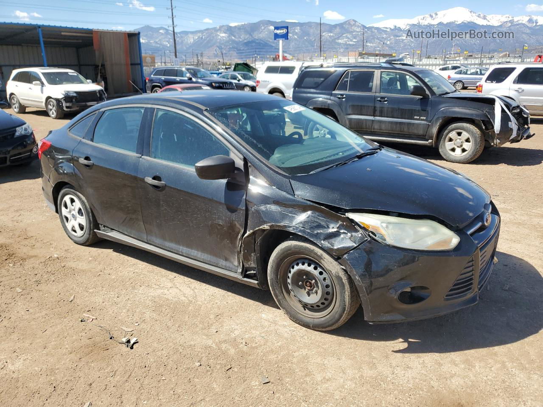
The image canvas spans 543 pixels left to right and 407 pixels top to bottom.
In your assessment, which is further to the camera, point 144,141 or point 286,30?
point 286,30

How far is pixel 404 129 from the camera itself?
9.05 metres

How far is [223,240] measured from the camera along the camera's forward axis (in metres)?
3.39

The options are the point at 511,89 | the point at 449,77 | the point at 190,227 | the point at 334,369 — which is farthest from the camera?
the point at 449,77

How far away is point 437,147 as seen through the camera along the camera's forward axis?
9.31 metres

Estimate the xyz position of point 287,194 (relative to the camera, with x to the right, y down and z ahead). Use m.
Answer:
(0.11, -0.06, 3.06)

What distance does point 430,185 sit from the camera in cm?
323

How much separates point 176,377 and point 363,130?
25.5 feet

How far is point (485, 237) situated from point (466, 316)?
69 cm

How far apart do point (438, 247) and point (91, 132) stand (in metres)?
3.47

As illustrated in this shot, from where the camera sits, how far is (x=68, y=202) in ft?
15.4

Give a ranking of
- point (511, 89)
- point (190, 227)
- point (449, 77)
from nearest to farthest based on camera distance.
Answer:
point (190, 227) < point (511, 89) < point (449, 77)

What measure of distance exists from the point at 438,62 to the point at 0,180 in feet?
251

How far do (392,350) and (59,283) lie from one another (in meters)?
2.99

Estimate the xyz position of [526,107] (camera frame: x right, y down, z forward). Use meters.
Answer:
(7.79, -2.93, 13.32)

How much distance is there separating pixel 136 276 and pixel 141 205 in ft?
2.40

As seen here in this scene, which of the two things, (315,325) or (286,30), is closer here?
(315,325)

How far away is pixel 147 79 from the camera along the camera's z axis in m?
25.6

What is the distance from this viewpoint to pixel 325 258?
288 cm

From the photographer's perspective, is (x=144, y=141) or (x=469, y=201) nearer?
(x=469, y=201)

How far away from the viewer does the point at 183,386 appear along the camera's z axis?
2.67 metres

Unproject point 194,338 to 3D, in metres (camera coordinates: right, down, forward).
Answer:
(-0.56, 0.98, 3.15)

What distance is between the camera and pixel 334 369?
2785mm
